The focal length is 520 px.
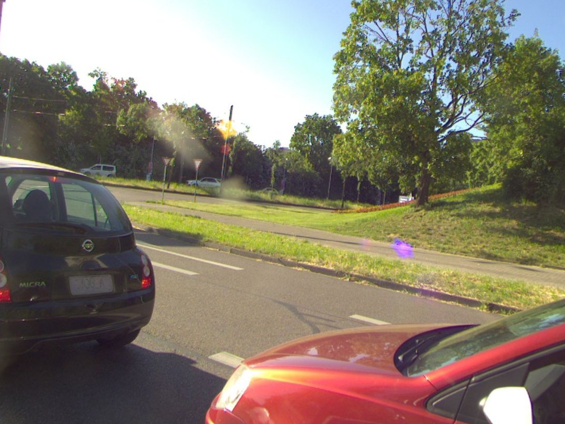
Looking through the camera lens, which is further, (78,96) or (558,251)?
(78,96)

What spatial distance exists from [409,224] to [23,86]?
57969 millimetres

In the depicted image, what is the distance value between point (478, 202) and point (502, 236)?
455cm

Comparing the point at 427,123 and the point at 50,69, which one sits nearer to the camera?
the point at 427,123

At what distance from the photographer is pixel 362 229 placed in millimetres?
23155

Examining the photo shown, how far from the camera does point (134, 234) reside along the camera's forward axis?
14.7 ft

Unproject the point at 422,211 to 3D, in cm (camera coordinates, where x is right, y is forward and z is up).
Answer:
(650, 2386, 4)

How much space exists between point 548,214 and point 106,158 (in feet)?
214

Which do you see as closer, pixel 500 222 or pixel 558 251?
pixel 558 251

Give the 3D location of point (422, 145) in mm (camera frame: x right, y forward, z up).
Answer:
(5947, 21720, 2700)

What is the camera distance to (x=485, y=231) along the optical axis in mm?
19325

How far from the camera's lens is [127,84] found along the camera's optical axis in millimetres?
77856

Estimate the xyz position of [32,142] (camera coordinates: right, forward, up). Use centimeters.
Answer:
(-3323, 6923, 901)

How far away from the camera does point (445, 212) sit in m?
22.5

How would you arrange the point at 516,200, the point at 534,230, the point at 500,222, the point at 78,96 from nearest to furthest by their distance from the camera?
the point at 534,230
the point at 500,222
the point at 516,200
the point at 78,96

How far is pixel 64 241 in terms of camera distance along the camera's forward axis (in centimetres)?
372

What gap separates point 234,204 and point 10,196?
36513mm

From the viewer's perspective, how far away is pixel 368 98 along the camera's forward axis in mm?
20059

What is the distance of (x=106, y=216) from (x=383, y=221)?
20610 mm

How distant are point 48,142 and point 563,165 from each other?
66.5 metres

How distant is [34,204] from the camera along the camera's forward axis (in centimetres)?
469

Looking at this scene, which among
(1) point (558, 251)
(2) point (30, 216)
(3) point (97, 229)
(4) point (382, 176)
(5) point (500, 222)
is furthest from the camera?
(4) point (382, 176)

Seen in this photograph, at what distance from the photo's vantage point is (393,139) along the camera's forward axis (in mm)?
21791
